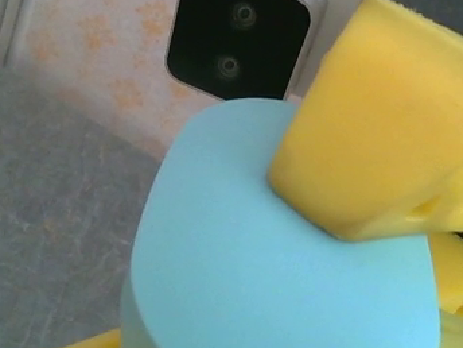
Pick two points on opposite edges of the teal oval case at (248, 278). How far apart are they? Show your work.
Actual size ~ 3.7 cm
Edge pixels: (127, 278), (432, 278)
Size in the image = 432 - 127 = 305 px
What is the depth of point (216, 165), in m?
0.072
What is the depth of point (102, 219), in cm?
59.3
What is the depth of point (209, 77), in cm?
17.2
